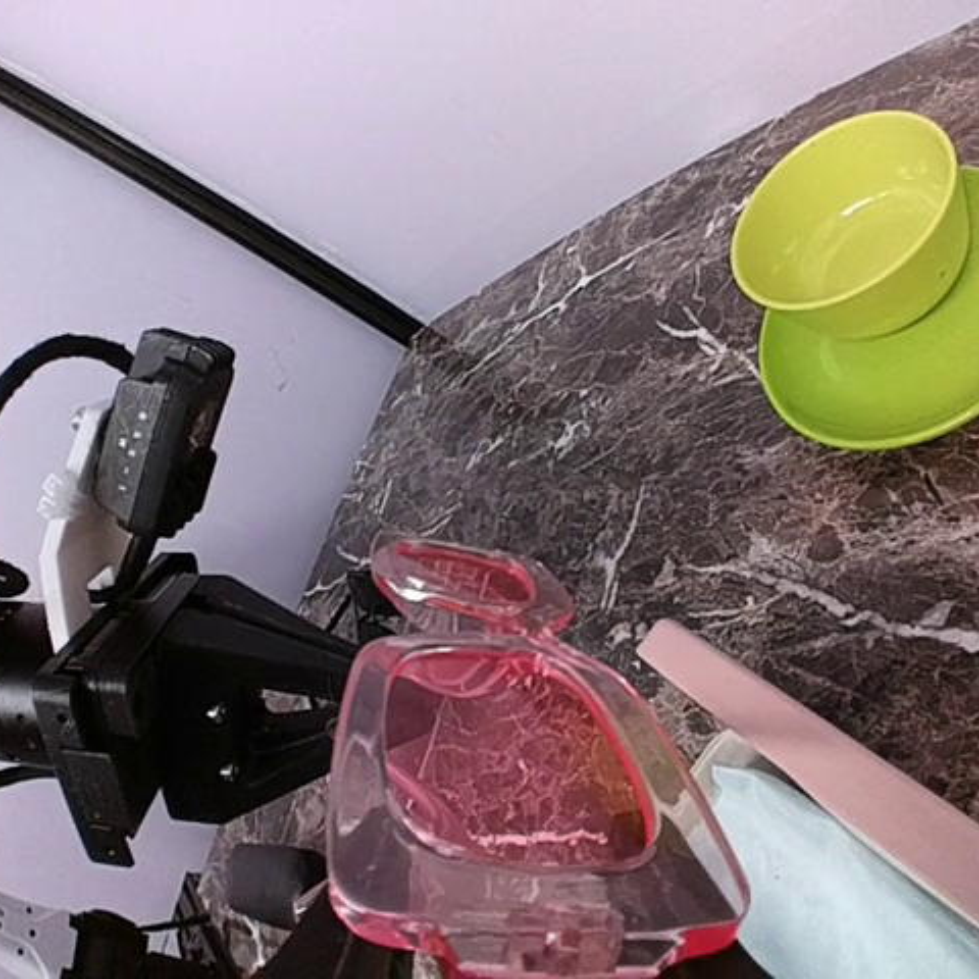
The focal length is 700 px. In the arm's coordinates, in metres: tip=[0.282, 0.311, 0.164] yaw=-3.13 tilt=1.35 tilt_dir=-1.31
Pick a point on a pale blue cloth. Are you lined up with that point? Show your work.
Pale blue cloth: at (833, 916)
Where the gripper would land, going straight down: (509, 845)
Error right in the picture ≈ -0.019 m (as if seen from straight overhead; perspective puts the point's pixel right of the landing spot)
Error up in the picture ≈ 0.000 m
Picture right, in the arm's axes = (cos(yaw), sin(yaw)) = (cos(-3.13), sin(-3.13)) = (-1.000, -0.012)
Picture up, in the arm's axes = (-sin(yaw), cos(yaw)) = (0.012, -1.000)
Move = error right · picture right + error up · picture up = -0.019 · (-1.000, -0.012) + 0.000 · (0.012, -1.000) = (0.019, 0.000) m
New position = tip + move = (0.282, 0.311) + (0.019, 0.000) = (0.301, 0.311) m
Length of the move = √(0.019² + 0.000²) = 0.019 m
Lined up (within 0.02 m)? 0.019 < 0.02, so yes
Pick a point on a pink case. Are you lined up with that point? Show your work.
Pink case: at (941, 847)
Where the gripper would land, going straight down: (509, 845)
Error right in the picture ≈ 0.040 m
Error up in the picture ≈ -0.003 m
Picture right, in the arm's axes = (cos(yaw), sin(yaw)) = (cos(-3.13), sin(-3.13)) = (-1.000, -0.012)
Picture up, in the arm's axes = (-sin(yaw), cos(yaw)) = (0.012, -1.000)
Move = error right · picture right + error up · picture up = 0.040 · (-1.000, -0.012) + (-0.003) · (0.012, -1.000) = (-0.040, 0.003) m
New position = tip + move = (0.282, 0.311) + (-0.040, 0.003) = (0.242, 0.314) m
Length of the move = √((-0.040)² + 0.003²) = 0.040 m
Lined up (within 0.02 m)? 0.040 ≥ 0.02, so no
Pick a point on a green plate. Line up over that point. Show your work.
Green plate: at (900, 388)
Where the gripper would land, going straight down: (509, 845)
Error right in the picture ≈ 0.071 m
Error up in the picture ≈ 0.176 m
Picture right, in the arm's axes = (cos(yaw), sin(yaw)) = (cos(-3.13), sin(-3.13)) = (-1.000, -0.012)
Picture up, in the arm's axes = (-sin(yaw), cos(yaw)) = (0.012, -1.000)
Move = error right · picture right + error up · picture up = 0.071 · (-1.000, -0.012) + 0.176 · (0.012, -1.000) = (-0.069, -0.177) m
New position = tip + move = (0.282, 0.311) + (-0.069, -0.177) = (0.213, 0.134) m
Length of the move = √((-0.069)² + (-0.177)²) = 0.190 m
Lined up already (within 0.02 m)? 0.190 ≥ 0.02, so no
